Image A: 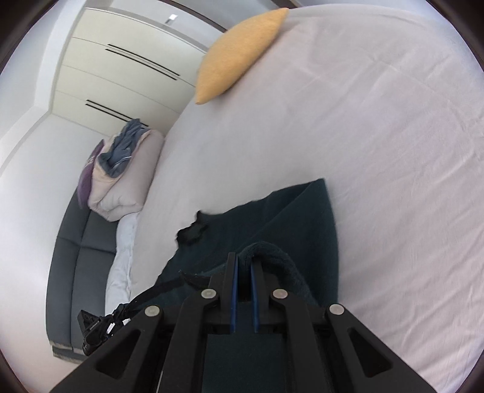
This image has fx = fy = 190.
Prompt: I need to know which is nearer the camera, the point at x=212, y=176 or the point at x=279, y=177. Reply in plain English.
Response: Of the two, the point at x=212, y=176 and the point at x=279, y=177, the one nearest the camera is the point at x=279, y=177.

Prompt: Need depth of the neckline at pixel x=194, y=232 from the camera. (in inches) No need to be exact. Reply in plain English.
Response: The z-distance from the camera to the neckline at pixel x=194, y=232 is 13 inches.

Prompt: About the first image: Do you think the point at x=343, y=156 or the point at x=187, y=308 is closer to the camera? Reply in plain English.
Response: The point at x=343, y=156 and the point at x=187, y=308 differ in depth, and the closer of them is the point at x=187, y=308.

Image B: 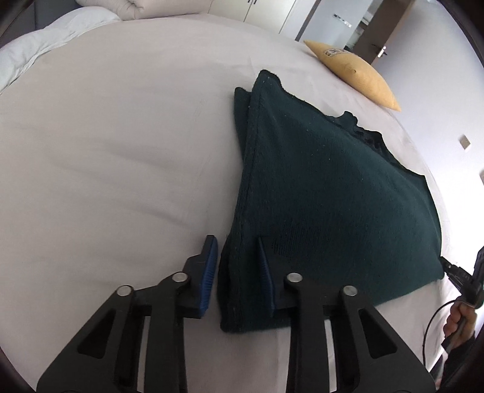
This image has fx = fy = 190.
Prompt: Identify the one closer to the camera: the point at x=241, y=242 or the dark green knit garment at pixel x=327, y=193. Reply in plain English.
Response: Looking at the point at x=241, y=242 and the dark green knit garment at pixel x=327, y=193, what sits nearer the lens is the point at x=241, y=242.

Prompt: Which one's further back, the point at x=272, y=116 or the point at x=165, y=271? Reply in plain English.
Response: Of the point at x=272, y=116 and the point at x=165, y=271, the one sitting further away is the point at x=272, y=116.

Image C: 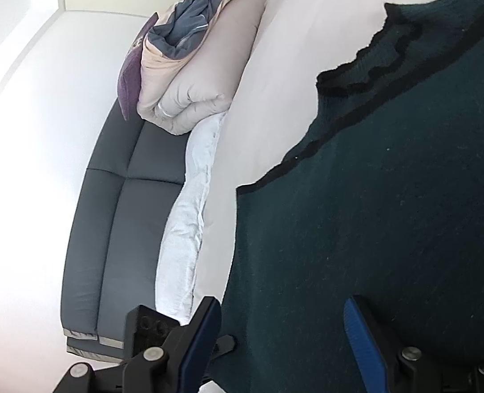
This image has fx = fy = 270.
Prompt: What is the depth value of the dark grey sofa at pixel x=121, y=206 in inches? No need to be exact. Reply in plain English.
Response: The estimated depth of the dark grey sofa at pixel x=121, y=206 from the camera is 54 inches.

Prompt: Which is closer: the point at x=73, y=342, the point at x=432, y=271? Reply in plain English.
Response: Of the point at x=73, y=342 and the point at x=432, y=271, the camera is closer to the point at x=432, y=271.

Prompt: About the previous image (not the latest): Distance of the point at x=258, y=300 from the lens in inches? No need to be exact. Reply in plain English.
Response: The image puts the point at x=258, y=300 at a depth of 4 inches.

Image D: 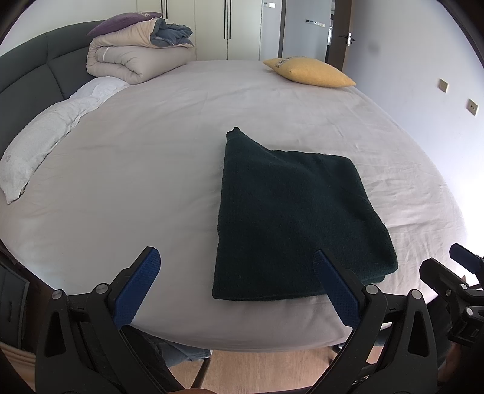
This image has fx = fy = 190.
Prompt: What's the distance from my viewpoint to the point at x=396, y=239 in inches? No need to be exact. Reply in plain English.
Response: The point at x=396, y=239 sits 8 inches from the camera.

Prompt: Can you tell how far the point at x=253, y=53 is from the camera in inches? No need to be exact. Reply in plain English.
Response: The depth of the point at x=253, y=53 is 71 inches.

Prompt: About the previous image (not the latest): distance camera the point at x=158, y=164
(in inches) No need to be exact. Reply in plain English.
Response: Judging by eye, the point at x=158, y=164 is 58 inches from the camera.

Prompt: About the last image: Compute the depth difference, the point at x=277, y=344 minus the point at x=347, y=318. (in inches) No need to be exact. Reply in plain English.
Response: From the camera, the point at x=277, y=344 is more distant than the point at x=347, y=318 by 3 inches.

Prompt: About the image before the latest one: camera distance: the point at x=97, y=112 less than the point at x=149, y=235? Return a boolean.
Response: False

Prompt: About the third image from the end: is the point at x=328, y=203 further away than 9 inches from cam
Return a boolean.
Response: False

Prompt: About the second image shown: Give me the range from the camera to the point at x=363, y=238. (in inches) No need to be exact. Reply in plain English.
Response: The camera sees the point at x=363, y=238 at a depth of 6 inches.

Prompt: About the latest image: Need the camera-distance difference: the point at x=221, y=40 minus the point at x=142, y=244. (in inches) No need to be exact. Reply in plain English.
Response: The offset in depth of the point at x=221, y=40 relative to the point at x=142, y=244 is 57 inches.

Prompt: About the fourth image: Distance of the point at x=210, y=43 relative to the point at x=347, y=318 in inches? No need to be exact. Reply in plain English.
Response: The point at x=347, y=318 and the point at x=210, y=43 sit about 102 inches from each other.

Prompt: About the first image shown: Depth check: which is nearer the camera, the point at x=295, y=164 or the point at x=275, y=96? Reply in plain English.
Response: Between the point at x=295, y=164 and the point at x=275, y=96, the one that comes first in depth is the point at x=295, y=164.

